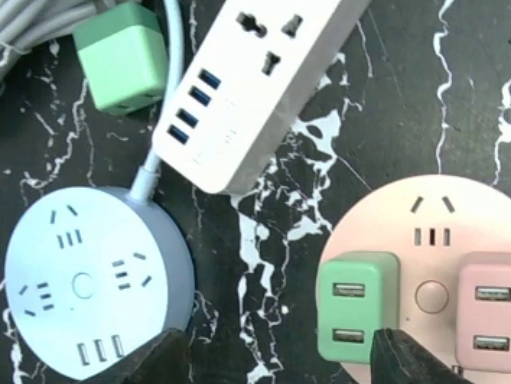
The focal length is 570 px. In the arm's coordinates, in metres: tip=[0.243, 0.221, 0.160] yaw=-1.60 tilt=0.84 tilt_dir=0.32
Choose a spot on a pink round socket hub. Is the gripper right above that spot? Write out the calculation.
Pink round socket hub: at (432, 220)
Spot straight below the gripper: (351, 301)
Gap right in the picture: about 0.024 m
Gap up in the picture: about 0.032 m
Picture right, in the arm's axes = (cos(yaw), sin(yaw)) = (cos(-1.60), sin(-1.60)) = (-0.029, -1.000)
Picture up, in the arm's axes = (-sin(yaw), cos(yaw)) = (1.000, -0.029)
Move = gap right * picture right + gap up * picture up = 0.024 * (-0.029, -1.000) + 0.032 * (1.000, -0.029) = (0.031, -0.025) m
Goal = tip + move = (0.243, 0.221) + (0.031, -0.025) = (0.274, 0.196) m
Length of the move = sqrt(0.031^2 + (-0.025)^2) = 0.040 m
Lined up (within 0.02 m)? 0.040 >= 0.02, so no
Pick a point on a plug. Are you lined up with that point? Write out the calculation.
Plug: at (358, 283)
Spot straight below the gripper: (351, 301)
Gap right in the picture: about 0.003 m
Gap up in the picture: about 0.007 m
Picture right, in the arm's axes = (cos(yaw), sin(yaw)) = (cos(-1.60), sin(-1.60)) = (-0.029, -1.000)
Picture up, in the arm's axes = (-sin(yaw), cos(yaw)) = (1.000, -0.029)
Move = gap right * picture right + gap up * picture up = 0.003 * (-0.029, -1.000) + 0.007 * (1.000, -0.029) = (0.007, -0.003) m
Goal = tip + move = (0.243, 0.221) + (0.007, -0.003) = (0.250, 0.218) m
Length of the move = sqrt(0.007^2 + (-0.003)^2) = 0.008 m
Lined up (within 0.02 m)? 0.008 < 0.02, so yes
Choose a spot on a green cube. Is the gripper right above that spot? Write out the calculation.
Green cube: at (121, 46)
Spot straight below the gripper: (351, 301)
Gap right in the picture: about -0.133 m
Gap up in the picture: about 0.117 m
Picture right, in the arm's axes = (cos(yaw), sin(yaw)) = (cos(-1.60), sin(-1.60)) = (-0.029, -1.000)
Picture up, in the arm's axes = (-sin(yaw), cos(yaw)) = (1.000, -0.029)
Move = gap right * picture right + gap up * picture up = -0.133 * (-0.029, -1.000) + 0.117 * (1.000, -0.029) = (0.121, 0.130) m
Goal = tip + move = (0.243, 0.221) + (0.121, 0.130) = (0.364, 0.351) m
Length of the move = sqrt(0.121^2 + 0.130^2) = 0.178 m
Lined up (within 0.02 m)? 0.178 >= 0.02, so no
